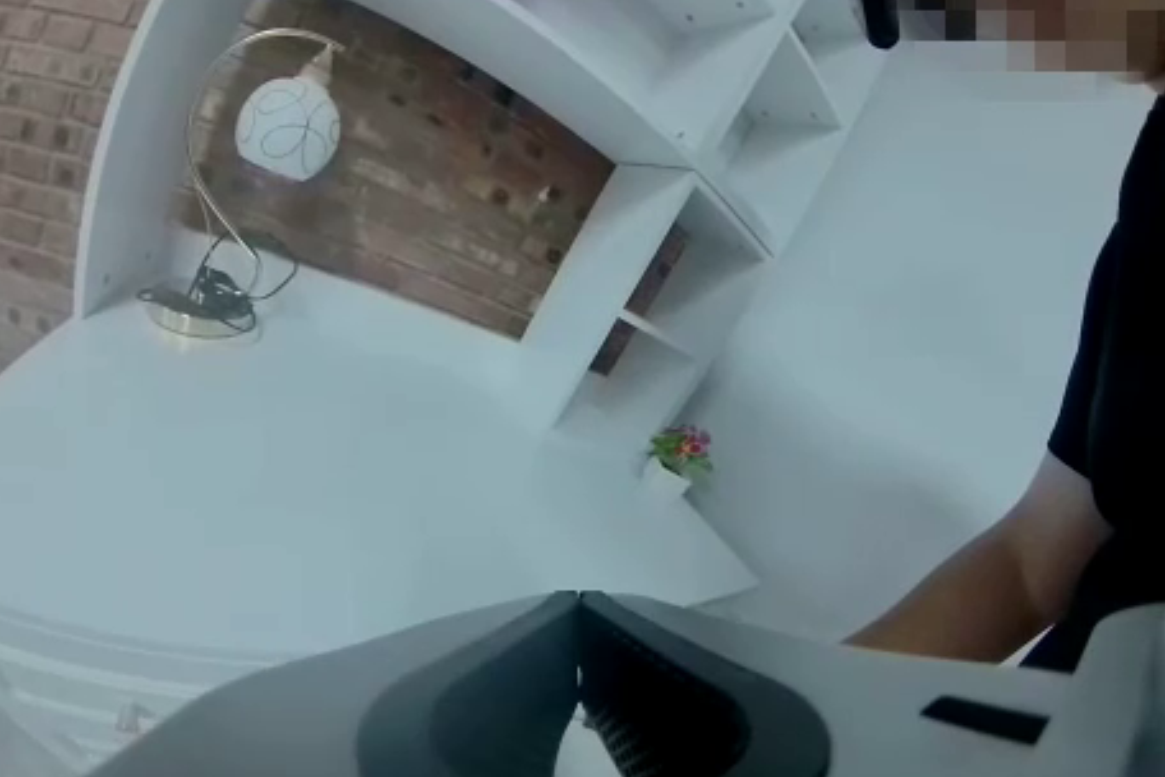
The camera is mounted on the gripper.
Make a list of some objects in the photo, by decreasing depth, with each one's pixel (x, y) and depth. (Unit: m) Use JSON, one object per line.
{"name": "potted flower plant", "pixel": [678, 456], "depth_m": 0.670}
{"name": "table lamp", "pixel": [287, 126], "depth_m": 0.337}

